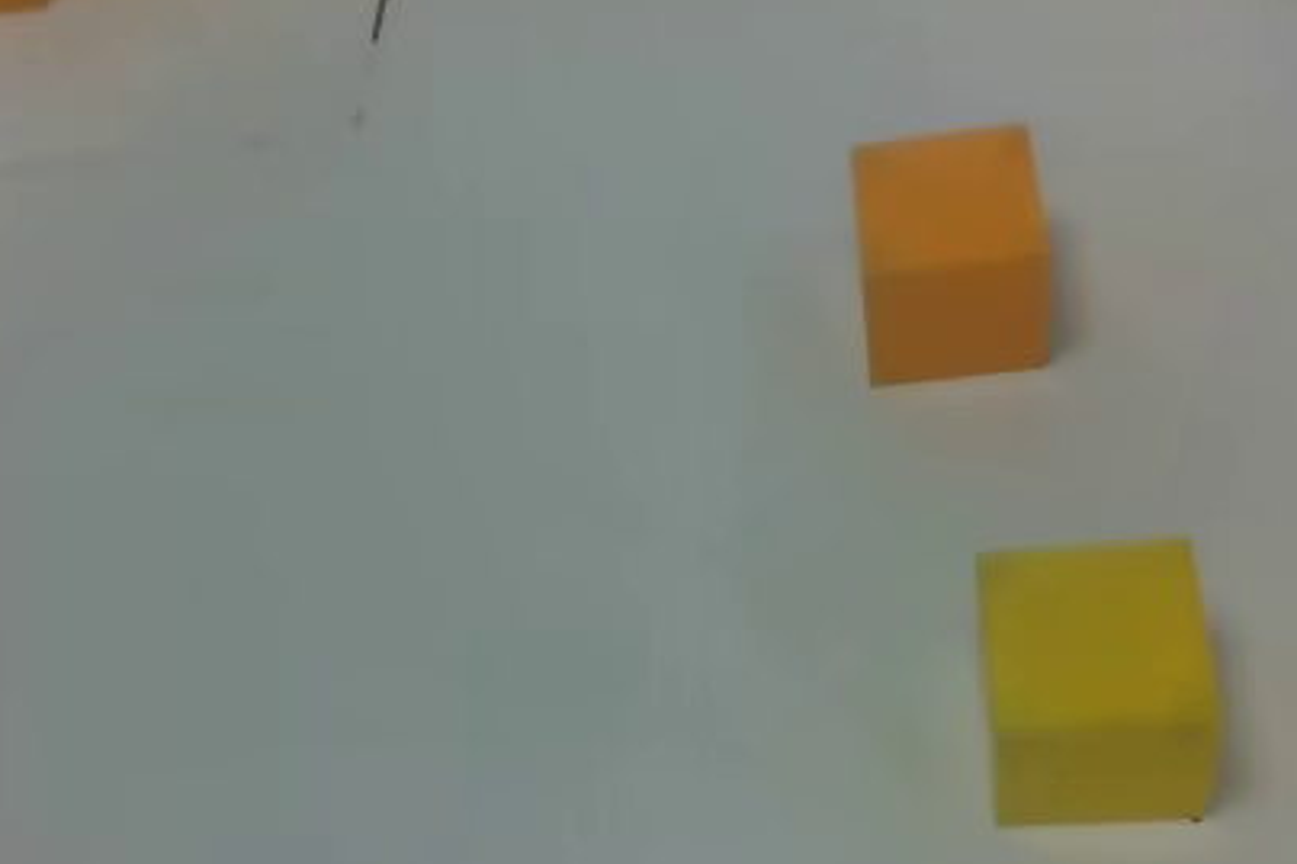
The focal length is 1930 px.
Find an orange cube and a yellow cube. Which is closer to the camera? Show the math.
Orange cube: pixel (948, 248), depth ≈ 42.9 cm
Yellow cube: pixel (1096, 679), depth ≈ 35.8 cm
Compare the depths: 35.8 < 42.9
Closer: yellow cube
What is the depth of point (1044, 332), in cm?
44.2
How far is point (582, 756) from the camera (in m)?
0.413
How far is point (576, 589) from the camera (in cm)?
44.0
